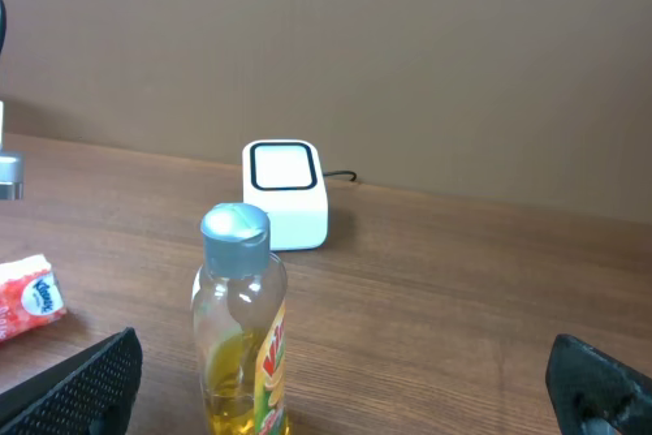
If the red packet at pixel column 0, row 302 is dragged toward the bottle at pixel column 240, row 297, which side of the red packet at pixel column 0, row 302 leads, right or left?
Right
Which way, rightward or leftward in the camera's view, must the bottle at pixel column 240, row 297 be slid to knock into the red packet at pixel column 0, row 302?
Leftward
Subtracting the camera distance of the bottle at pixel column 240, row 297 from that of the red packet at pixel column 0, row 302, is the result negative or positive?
Positive
